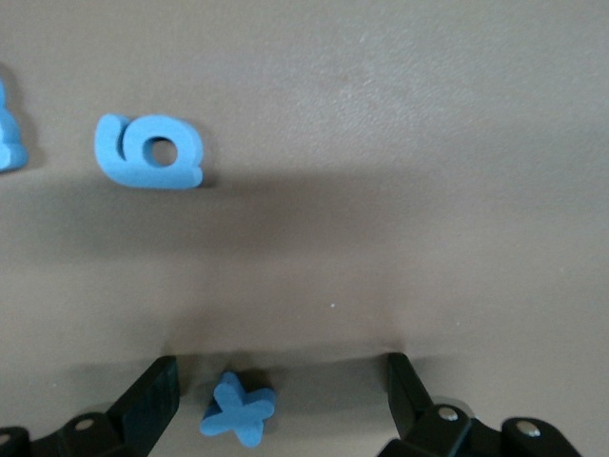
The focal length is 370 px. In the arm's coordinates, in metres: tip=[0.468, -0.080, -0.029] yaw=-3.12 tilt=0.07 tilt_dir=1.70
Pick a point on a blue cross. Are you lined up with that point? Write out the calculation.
Blue cross: at (239, 407)
Where the gripper would land: (282, 364)
Gap right in the picture ≈ -0.015 m
Gap up in the picture ≈ -0.001 m
Picture right, in the arm's axes = (cos(yaw), sin(yaw)) = (cos(-3.12), sin(-3.12)) = (-1.000, -0.022)
Picture up, in the arm's axes = (-sin(yaw), cos(yaw)) = (0.022, -1.000)
Move = gap right × picture right + gap up × picture up = -0.015 × (-1.000, -0.022) + (-0.001) × (0.022, -1.000) = (0.015, 0.001) m
Goal = tip + move = (0.468, -0.080) + (0.015, 0.001) = (0.483, -0.079) m
Distance to move = √(0.015² + 0.001²) = 0.015 m
Lined up (within 0.02 m)? 0.015 < 0.02, so yes
